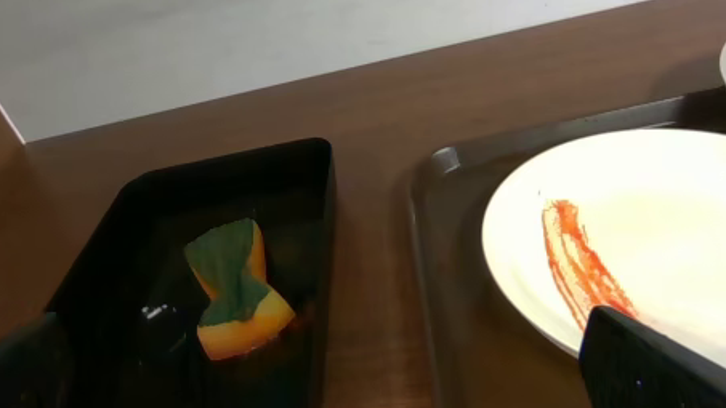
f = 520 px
How far forward is the plate at (701, 210), measured from the fingertips along where the gripper points, in inches? Answer: 7.3
How far must the arm move sideways so the gripper is aligned with the plate at (701, 210), in inches? Use signs: + is right. Answer: +8.6
